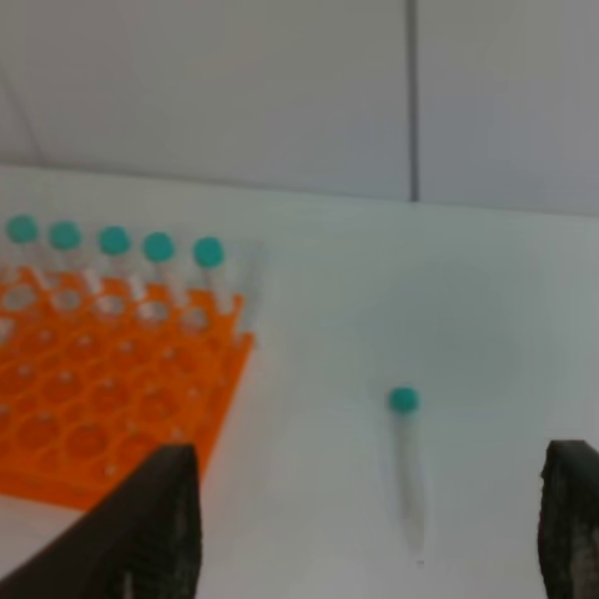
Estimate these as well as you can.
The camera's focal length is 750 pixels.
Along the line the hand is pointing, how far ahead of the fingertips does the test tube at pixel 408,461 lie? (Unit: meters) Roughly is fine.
Approx. 0.35 meters.

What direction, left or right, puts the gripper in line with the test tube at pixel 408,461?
Right.

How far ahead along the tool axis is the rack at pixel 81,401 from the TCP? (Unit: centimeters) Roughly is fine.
Approx. 35 centimeters.

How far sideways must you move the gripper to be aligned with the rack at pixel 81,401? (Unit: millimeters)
Left 179 millimeters.

